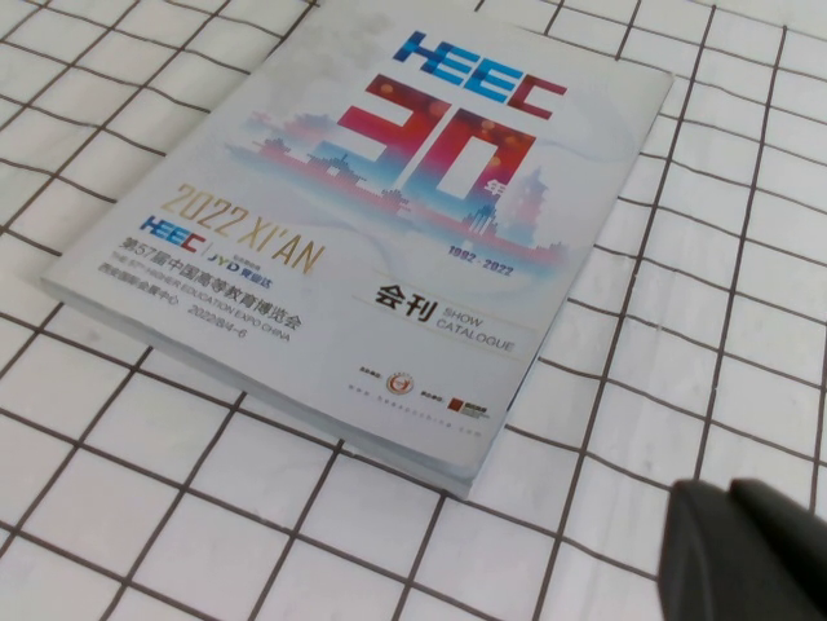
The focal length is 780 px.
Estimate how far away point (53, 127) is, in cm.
43.3
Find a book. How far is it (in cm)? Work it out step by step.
Location: (375, 220)
Endpoints: (213, 113), (569, 289)
Apparent size = sqrt((569 - 213)^2 + (289 - 113)^2) = 397 px
Physical size ≈ 21.6 cm
Depth = focal length * physical size / apparent size = 780 * 21.6 / 397 = 42.4 cm
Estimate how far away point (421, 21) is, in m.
0.496
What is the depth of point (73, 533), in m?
0.311
